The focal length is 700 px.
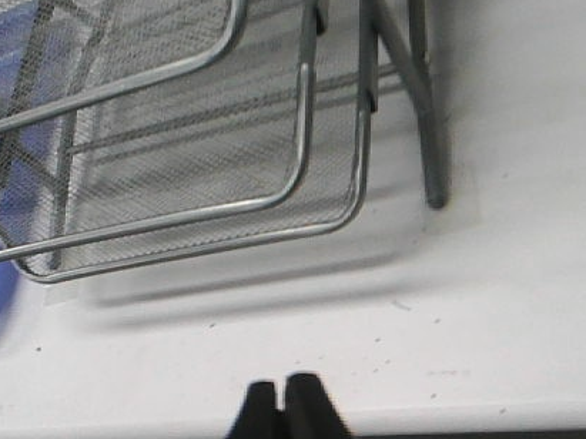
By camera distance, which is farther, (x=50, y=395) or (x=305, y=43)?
(x=50, y=395)

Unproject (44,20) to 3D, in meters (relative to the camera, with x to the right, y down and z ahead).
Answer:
(-0.123, -0.098, 0.351)

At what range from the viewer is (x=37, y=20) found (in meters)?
0.356

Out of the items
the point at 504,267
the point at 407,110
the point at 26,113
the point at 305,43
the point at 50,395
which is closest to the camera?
the point at 305,43

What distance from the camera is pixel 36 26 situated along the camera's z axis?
1.138 feet

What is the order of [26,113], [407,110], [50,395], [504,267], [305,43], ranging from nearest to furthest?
[305,43] < [26,113] < [504,267] < [407,110] < [50,395]

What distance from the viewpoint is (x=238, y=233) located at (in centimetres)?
40.5

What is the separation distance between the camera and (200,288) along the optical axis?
432 mm

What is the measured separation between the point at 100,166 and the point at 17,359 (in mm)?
149

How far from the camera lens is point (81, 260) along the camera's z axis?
0.437 metres

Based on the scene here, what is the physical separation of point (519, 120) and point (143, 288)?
0.825 ft

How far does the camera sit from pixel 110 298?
46.7 cm

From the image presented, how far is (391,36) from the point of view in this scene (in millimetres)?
358

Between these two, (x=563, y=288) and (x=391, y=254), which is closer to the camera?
(x=563, y=288)

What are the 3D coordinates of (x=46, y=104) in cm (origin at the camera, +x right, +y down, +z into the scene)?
(-10.9, -5.0, 31.0)

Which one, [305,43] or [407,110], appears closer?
[305,43]

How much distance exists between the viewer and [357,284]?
381mm

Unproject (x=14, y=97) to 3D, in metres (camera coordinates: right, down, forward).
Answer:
(-0.131, -0.057, 0.332)

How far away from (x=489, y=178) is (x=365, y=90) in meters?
0.086

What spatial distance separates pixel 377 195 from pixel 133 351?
17.9 cm

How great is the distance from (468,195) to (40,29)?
232 millimetres

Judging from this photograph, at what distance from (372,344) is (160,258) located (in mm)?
129

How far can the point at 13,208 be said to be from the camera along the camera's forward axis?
454mm
